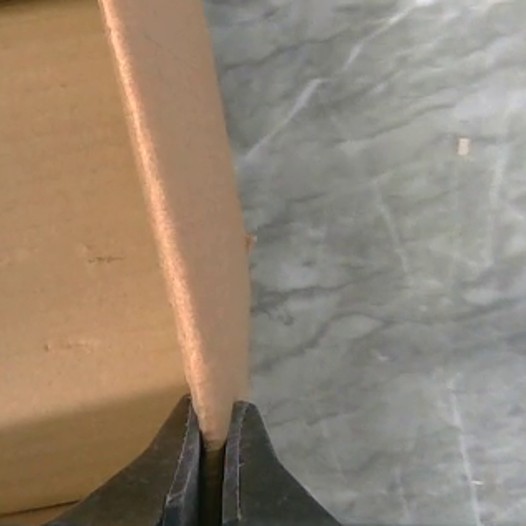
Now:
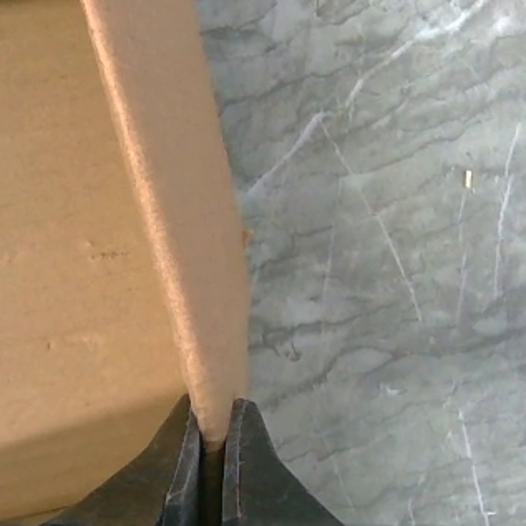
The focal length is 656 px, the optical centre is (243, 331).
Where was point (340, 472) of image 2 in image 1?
[330, 436]
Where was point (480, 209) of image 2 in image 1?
[474, 178]
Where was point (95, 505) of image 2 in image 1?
on the gripper
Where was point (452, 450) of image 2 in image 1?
[441, 418]
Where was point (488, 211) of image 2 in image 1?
[483, 180]
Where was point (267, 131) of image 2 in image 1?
[266, 96]
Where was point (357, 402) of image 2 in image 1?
[348, 368]
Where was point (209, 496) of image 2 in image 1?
on the gripper
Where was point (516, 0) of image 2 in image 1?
out of view
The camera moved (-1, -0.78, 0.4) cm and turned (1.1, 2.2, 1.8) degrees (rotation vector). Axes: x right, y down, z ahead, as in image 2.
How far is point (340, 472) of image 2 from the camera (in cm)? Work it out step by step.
Same point in image 1: (330, 436)
Lens distortion: small
Corrected for the turn = (330, 436) rotated by (-1.1, -2.2, -1.8) degrees = (308, 446)
Parallax in x = 308 − 340 = -32 px
Pixels from centre = 308 − 243 = 65 px
Depth = (focal length × move right − pixels from centre × move ahead) ÷ parallax = (656 × (-1) − 65 × 0.4) ÷ (-32) = (-656 − 26) ÷ (-32) = -682 ÷ (-32) = 21.3 cm
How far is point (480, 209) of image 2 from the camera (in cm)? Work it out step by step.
Same point in image 1: (474, 178)
Lens distortion: small
Corrected for the turn = (474, 178) rotated by (-1.1, -2.2, -1.8) degrees = (441, 186)
Parallax in x = 441 − 480 = -39 px
Pixels from centre = 441 − 243 = 198 px
Depth = (focal length × move right − pixels from centre × move ahead) ÷ parallax = (656 × (-1) − 198 × 0.4) ÷ (-39) = (-656 − 79.2) ÷ (-39) = -735.2 ÷ (-39) = 18.9 cm
